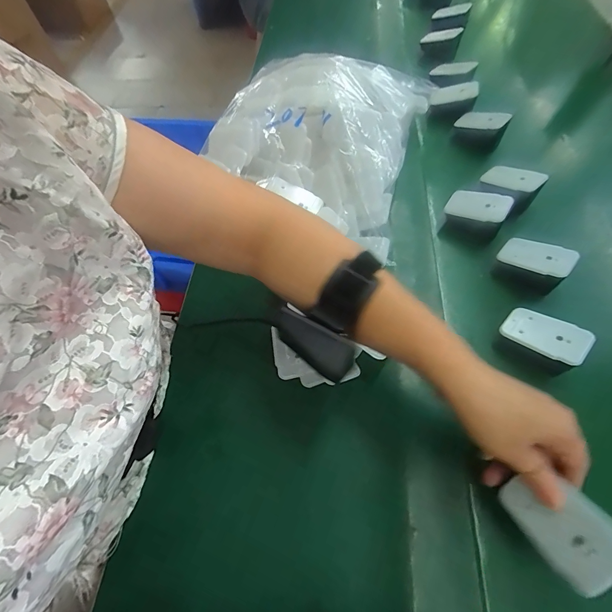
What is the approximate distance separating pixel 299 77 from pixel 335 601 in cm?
52.7

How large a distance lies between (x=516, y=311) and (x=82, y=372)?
0.372 meters

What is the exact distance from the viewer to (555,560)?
0.217 meters

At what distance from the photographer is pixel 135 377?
8.48 inches

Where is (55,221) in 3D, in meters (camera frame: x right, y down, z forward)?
(-0.125, -0.042, 0.165)

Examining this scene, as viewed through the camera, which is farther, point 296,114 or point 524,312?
point 296,114

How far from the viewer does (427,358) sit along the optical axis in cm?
23.0

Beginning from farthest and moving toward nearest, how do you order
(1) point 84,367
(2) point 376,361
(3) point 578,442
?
1. (2) point 376,361
2. (3) point 578,442
3. (1) point 84,367

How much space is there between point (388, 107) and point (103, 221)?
1.228 feet

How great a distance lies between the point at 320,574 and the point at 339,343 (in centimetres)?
19.0

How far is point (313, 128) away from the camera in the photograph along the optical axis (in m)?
0.396

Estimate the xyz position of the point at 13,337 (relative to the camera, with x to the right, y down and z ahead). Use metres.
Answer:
(-0.146, 0.016, 0.165)

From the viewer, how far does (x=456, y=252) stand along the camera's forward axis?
0.414 m

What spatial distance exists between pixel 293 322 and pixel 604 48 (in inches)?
32.77

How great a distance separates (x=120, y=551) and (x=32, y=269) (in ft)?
0.811

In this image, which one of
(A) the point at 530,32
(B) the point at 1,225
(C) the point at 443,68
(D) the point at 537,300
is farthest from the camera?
(A) the point at 530,32

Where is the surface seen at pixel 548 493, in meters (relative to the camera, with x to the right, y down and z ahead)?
(0.166, 0.128, 0.226)

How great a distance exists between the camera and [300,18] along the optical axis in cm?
96.8

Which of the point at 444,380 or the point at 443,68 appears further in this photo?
the point at 443,68

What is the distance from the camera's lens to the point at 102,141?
19.0cm

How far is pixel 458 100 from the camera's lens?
50.6 cm

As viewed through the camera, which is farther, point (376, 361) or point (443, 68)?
point (443, 68)

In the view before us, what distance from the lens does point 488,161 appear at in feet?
1.620
